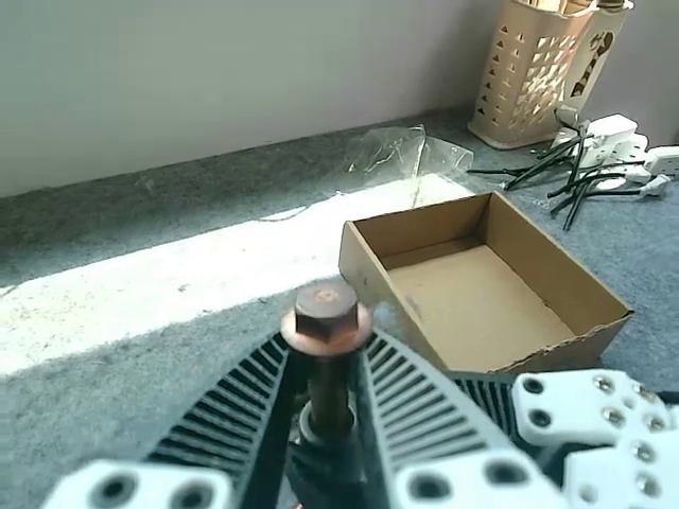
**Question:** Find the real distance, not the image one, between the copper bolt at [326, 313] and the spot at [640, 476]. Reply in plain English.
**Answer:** Measured in 3D, the distance from the copper bolt at [326, 313] to the spot at [640, 476] is 8.1 cm.

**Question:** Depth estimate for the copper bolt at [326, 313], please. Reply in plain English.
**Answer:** The copper bolt at [326, 313] lies at roughly 10.9 cm from the camera.

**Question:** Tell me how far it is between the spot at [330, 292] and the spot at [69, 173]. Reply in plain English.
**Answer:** Measured in 3D, the distance from the spot at [330, 292] to the spot at [69, 173] is 42.4 cm.

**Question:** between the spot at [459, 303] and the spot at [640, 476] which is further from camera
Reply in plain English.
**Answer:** From the camera's viewpoint, the farther of the spot at [459, 303] and the spot at [640, 476] is the spot at [459, 303].

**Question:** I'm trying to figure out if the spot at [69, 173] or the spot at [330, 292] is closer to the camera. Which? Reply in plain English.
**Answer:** In this photo, of the spot at [69, 173] and the spot at [330, 292], the one closer to the camera is the spot at [330, 292].

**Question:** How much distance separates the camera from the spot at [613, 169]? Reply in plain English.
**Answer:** In camera coordinates, the spot at [613, 169] has a depth of 58.1 cm.

